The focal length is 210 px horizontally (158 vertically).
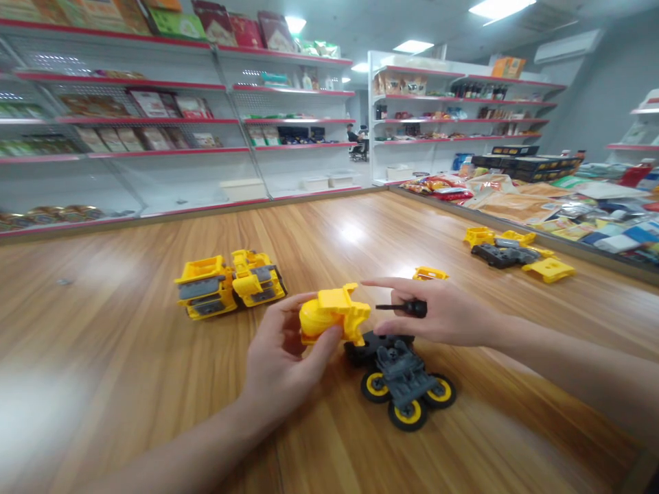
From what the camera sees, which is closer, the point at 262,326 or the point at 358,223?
the point at 262,326

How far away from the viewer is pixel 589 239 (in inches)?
14.31

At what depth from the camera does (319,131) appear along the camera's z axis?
2528mm

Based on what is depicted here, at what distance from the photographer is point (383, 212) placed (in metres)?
0.657

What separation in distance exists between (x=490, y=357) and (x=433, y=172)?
4032 mm

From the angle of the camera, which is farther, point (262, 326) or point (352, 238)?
point (352, 238)

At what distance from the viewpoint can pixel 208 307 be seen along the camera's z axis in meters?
0.315

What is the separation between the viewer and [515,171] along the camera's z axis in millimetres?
683

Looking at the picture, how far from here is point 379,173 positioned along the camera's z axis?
3.045 m

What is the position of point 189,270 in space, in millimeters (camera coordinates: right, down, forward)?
(-208, 48, 369)

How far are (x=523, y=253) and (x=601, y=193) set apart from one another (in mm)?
519

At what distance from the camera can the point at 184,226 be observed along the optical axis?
2.308 feet

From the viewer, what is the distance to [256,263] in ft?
1.193

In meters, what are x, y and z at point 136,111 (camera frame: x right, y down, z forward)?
(-1.475, -1.409, 1.975)

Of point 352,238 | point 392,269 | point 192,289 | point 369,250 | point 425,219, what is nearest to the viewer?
point 192,289

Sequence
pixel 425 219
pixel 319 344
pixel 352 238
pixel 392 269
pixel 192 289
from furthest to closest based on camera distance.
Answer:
1. pixel 425 219
2. pixel 352 238
3. pixel 392 269
4. pixel 192 289
5. pixel 319 344

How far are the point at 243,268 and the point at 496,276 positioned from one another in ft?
1.362

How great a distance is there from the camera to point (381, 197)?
0.796 metres

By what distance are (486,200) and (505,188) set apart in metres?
0.113

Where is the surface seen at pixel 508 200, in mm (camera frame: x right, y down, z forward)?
(534, -186, 552)

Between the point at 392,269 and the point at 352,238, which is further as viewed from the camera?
the point at 352,238

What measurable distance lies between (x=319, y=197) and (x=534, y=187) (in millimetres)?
762

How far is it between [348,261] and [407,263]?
0.120 m
